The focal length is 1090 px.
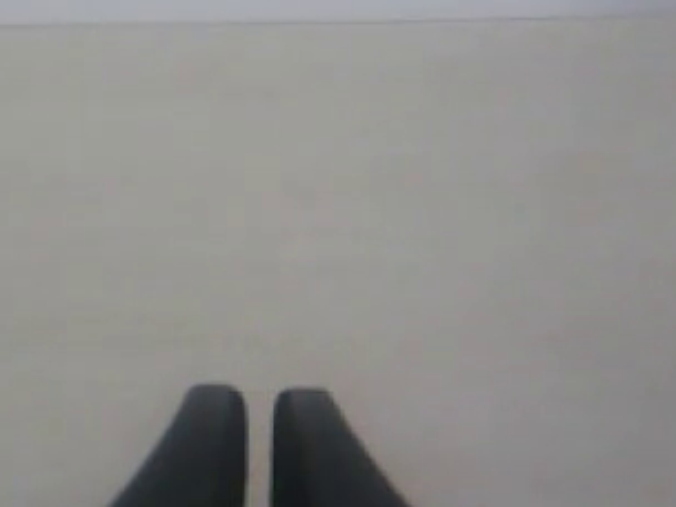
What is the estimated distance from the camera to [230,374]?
1.306 feet

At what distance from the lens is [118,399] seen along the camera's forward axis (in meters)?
0.388

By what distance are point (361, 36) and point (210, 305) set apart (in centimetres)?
26.6

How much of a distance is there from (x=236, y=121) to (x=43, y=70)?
0.428 ft

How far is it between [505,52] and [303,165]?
0.168 meters

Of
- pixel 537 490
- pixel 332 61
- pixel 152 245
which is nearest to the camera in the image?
pixel 537 490

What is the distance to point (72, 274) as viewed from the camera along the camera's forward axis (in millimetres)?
449

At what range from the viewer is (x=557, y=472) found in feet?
1.184

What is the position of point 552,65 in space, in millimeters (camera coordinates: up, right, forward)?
(104, 118, 609)

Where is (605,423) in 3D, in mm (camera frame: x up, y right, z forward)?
(-57, 90, 379)

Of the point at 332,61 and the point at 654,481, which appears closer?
the point at 654,481

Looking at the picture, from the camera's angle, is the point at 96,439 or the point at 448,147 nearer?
the point at 96,439

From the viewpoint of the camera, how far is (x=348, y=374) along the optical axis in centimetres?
39.8

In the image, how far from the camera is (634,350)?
0.410 m

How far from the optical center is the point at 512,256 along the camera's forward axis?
459 millimetres

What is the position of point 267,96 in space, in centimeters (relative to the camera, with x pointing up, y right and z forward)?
(8.4, -3.8, 58.2)

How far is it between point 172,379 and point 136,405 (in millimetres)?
18

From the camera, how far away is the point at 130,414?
1.253ft

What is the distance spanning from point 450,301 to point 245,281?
83mm

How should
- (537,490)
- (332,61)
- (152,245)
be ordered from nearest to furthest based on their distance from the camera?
(537,490) < (152,245) < (332,61)

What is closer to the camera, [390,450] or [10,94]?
[390,450]

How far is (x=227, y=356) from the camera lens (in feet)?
1.332

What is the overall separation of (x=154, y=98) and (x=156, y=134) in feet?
0.131
